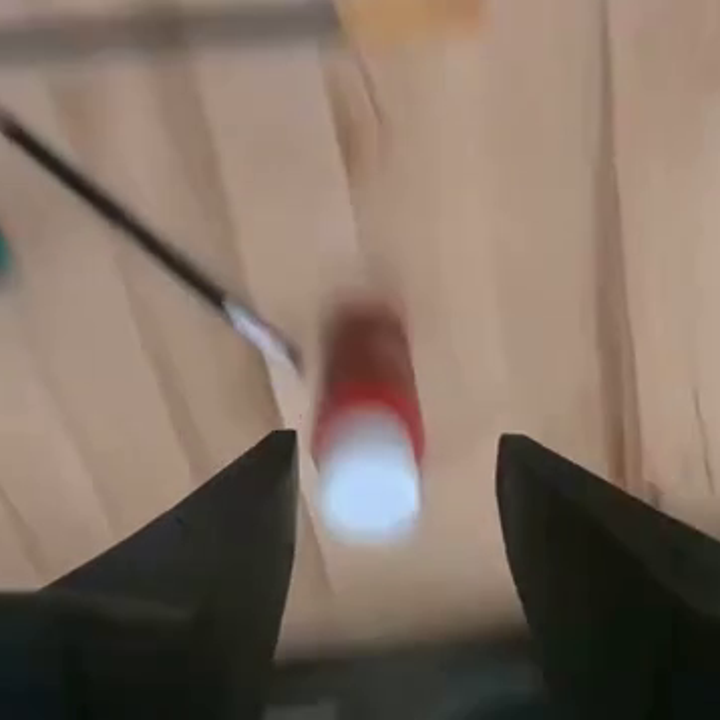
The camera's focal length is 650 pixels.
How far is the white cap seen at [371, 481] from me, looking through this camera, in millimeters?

Maybe 168 millimeters.

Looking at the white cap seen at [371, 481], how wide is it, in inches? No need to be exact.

It's about 1 inch across.

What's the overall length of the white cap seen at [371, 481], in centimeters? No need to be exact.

Best guess, 4 centimeters.

